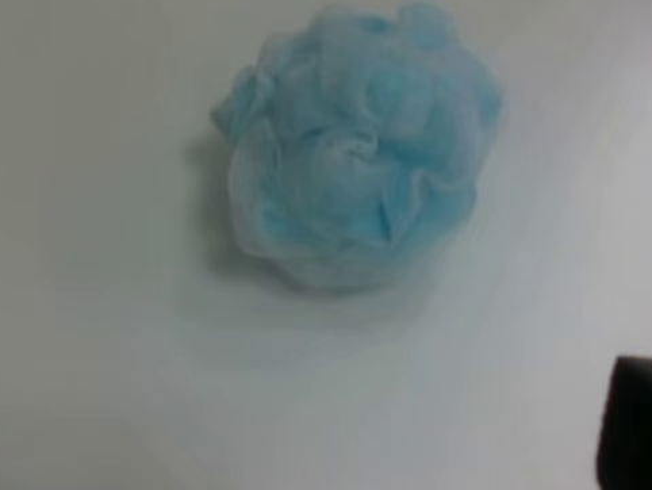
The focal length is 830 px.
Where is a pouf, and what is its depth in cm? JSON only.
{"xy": [360, 164], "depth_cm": 33.1}
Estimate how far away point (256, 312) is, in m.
0.405
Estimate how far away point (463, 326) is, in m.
0.393
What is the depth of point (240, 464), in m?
0.364
